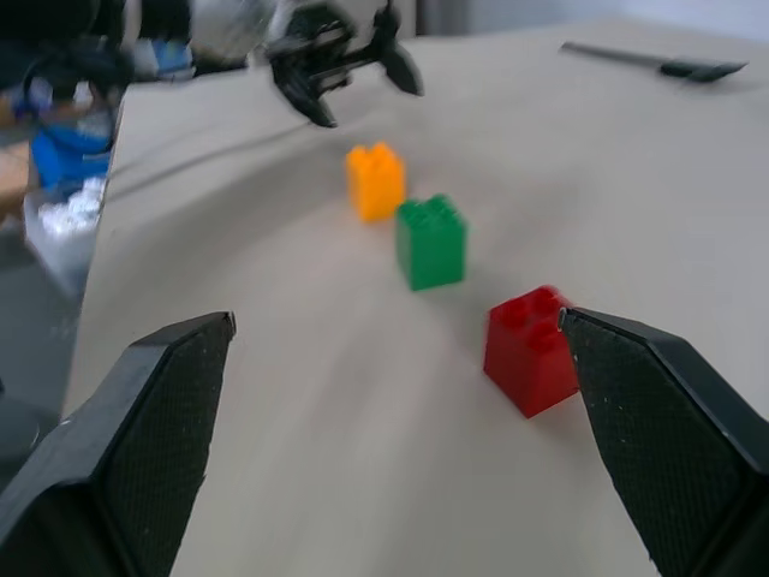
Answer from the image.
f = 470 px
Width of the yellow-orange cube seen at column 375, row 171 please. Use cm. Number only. 3.9
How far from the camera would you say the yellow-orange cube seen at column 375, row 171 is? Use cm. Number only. 30.1
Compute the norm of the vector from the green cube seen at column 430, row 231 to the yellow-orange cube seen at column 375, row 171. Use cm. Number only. 8.0
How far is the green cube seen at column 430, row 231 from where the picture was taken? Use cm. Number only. 24.1
